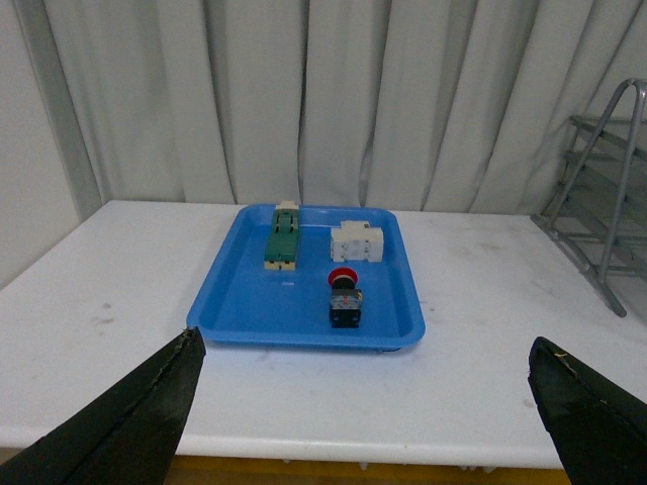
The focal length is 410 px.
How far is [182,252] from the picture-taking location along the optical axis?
616 millimetres

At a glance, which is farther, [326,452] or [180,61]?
[180,61]

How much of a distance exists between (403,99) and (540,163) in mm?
265

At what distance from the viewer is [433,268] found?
600 mm

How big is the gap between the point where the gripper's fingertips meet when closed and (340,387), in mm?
331

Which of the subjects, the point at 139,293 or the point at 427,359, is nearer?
the point at 427,359

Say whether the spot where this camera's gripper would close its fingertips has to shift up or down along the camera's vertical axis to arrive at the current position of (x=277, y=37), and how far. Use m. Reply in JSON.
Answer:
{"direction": "up", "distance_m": 0.324}

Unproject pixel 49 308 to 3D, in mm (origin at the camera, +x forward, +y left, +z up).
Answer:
(500, 343, -75)

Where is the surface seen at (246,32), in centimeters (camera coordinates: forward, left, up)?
(57.2, 11.0, 30.8)

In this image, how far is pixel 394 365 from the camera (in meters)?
0.44

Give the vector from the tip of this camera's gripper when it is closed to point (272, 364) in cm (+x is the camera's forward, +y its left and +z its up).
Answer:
(33.2, 6.4, -10.3)

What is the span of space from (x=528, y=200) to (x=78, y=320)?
28.72 inches

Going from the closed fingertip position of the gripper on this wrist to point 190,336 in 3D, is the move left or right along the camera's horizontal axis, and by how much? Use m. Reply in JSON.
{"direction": "left", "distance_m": 0.039}

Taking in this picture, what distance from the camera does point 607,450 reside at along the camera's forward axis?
76 mm

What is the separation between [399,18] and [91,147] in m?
0.54

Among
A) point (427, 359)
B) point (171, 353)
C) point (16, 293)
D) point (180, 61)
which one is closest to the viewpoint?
point (171, 353)

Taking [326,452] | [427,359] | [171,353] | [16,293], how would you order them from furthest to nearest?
[16,293], [427,359], [326,452], [171,353]

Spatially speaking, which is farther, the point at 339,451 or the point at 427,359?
the point at 427,359

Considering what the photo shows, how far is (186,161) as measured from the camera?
69.0 cm

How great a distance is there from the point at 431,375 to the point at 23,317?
48.4 centimetres

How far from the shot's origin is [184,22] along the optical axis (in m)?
0.56

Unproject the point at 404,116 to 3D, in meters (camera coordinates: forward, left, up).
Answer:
(0.639, -0.129, 0.209)

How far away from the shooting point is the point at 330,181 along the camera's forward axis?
709 mm

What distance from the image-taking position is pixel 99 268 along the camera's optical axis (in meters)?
0.58

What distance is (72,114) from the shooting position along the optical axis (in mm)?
649

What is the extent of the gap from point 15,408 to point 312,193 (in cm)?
50.6

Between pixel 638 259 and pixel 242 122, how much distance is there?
59.3 cm
